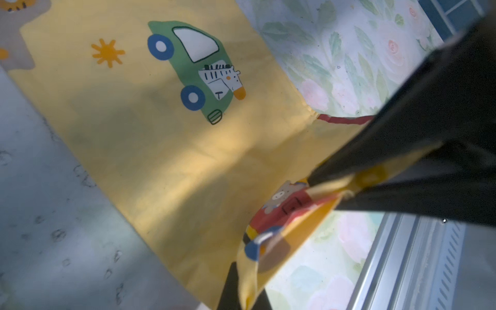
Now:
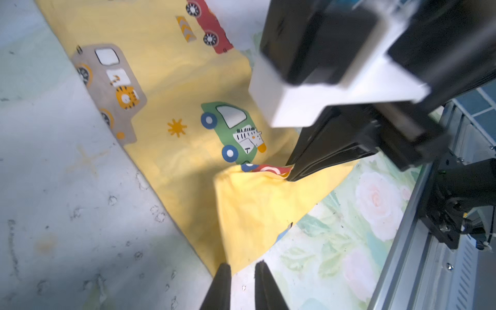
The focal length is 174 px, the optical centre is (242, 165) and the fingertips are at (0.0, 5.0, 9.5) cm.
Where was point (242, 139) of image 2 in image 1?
[212, 79]
